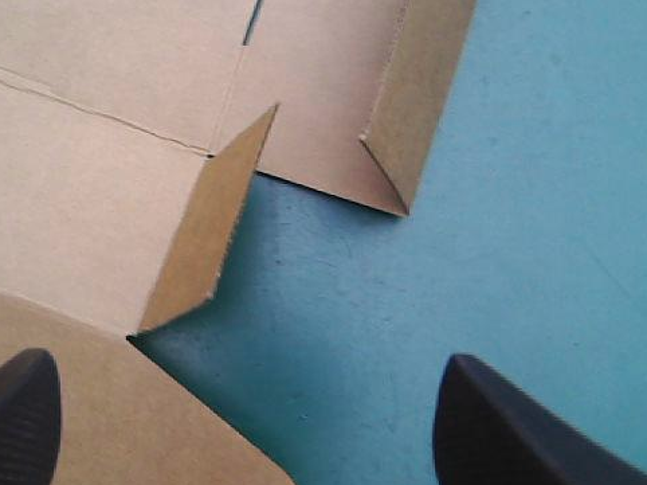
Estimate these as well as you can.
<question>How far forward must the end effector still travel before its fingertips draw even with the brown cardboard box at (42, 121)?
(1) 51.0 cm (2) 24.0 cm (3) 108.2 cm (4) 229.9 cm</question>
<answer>(2)</answer>
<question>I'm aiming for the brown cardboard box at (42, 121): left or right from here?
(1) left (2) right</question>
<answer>(1)</answer>
